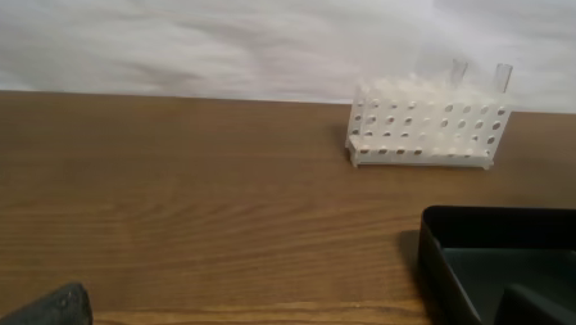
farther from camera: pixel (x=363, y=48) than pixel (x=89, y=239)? yes
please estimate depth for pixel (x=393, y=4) 58.8 cm
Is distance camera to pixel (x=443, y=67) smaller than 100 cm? yes
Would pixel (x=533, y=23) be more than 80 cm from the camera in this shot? no
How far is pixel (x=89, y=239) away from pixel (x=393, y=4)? 49.1 cm
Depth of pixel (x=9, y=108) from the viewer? 54.8 cm
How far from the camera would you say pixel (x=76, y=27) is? 55.9 cm
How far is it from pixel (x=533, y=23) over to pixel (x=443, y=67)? 14.7 cm
